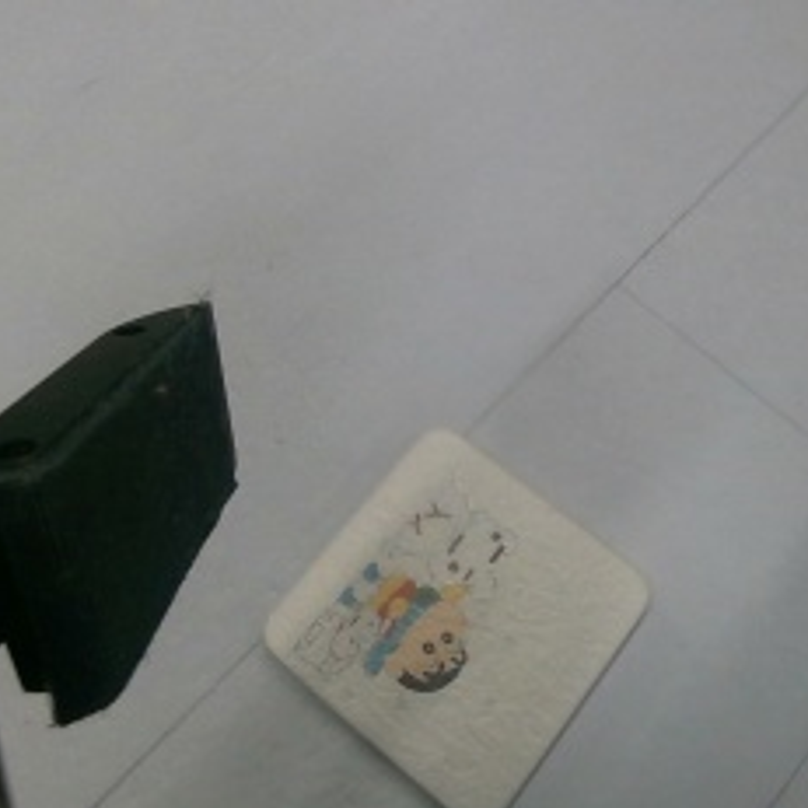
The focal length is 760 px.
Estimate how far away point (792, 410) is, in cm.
16.7
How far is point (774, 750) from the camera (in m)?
0.14
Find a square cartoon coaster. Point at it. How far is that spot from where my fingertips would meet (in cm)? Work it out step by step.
Where the fingertips would meet: at (520, 387), depth ≈ 10.8 cm
Square cartoon coaster: at (452, 624), depth ≈ 14.7 cm
Forward = object depth − fingertip depth = 14.7 − 10.8 = 3.9 cm
Right of the fingertips ≈ -1.1 cm
Down from the fingertips ≈ 4.4 cm
Distance = √(forward² + right² + down²) = √(3.9² + (-1.1)² + 4.4²) = 6.0 cm
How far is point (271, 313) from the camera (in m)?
0.17
